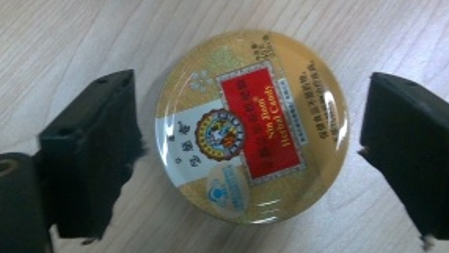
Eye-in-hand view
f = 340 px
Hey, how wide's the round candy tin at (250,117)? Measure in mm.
~68 mm
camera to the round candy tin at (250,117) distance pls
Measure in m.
~0.122 m
